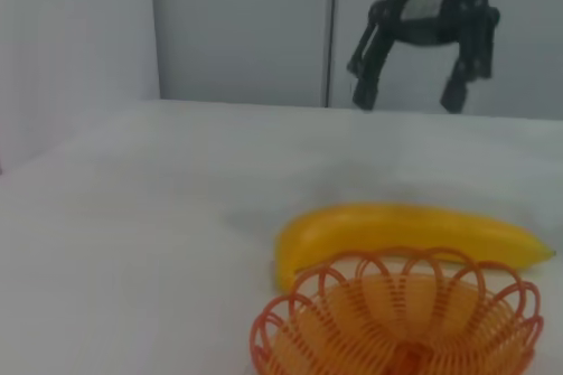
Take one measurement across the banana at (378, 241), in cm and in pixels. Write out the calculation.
Physical span ≈ 17.1 cm
Edges: (273, 252), (521, 228)
Span in pixels = √((521 − 273)² + (252 − 228)²) = 249 px
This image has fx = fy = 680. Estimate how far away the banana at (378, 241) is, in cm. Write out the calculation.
Depth = focal length × physical span / span in pixels = 680 × 17.1 / 249 = 46.7 cm
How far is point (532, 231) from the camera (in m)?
0.523
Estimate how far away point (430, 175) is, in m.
0.639
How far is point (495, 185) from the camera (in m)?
0.611
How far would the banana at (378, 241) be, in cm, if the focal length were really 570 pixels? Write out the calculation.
Depth = focal length × physical span / span in pixels = 570 × 17.1 / 249 = 39.1 cm
